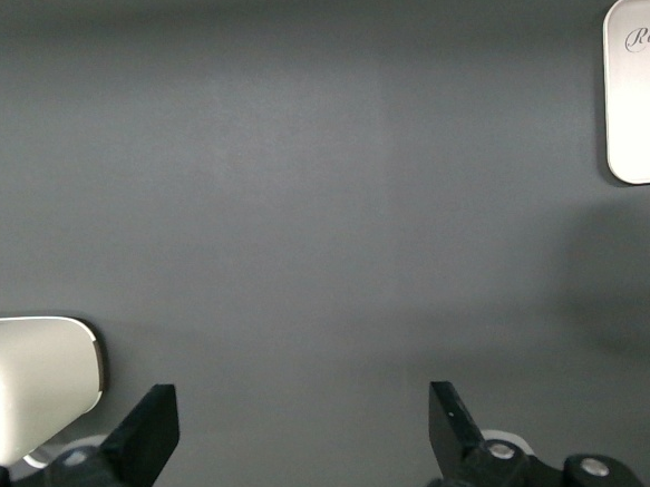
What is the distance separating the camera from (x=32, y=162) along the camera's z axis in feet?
1.88

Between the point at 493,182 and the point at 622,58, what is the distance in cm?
21.1

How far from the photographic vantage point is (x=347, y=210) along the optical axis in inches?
21.72

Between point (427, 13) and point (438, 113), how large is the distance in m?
0.12

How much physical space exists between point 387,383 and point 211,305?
255 millimetres

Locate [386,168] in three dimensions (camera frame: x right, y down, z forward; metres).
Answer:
(0.077, -0.094, 0.544)

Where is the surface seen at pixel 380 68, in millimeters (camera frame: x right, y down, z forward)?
(69, -217, 534)

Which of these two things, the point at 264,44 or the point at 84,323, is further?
the point at 84,323

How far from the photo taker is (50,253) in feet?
1.91

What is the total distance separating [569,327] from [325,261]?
326mm

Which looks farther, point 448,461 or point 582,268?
point 582,268

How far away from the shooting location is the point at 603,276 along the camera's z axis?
538mm

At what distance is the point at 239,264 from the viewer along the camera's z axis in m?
0.57

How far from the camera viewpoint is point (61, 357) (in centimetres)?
51.4

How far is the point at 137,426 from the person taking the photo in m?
0.12

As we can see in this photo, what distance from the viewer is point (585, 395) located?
55.2cm

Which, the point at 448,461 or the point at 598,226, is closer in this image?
the point at 448,461

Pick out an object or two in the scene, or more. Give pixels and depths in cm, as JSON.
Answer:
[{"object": "tray", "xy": [646, 98], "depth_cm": 51.6}]
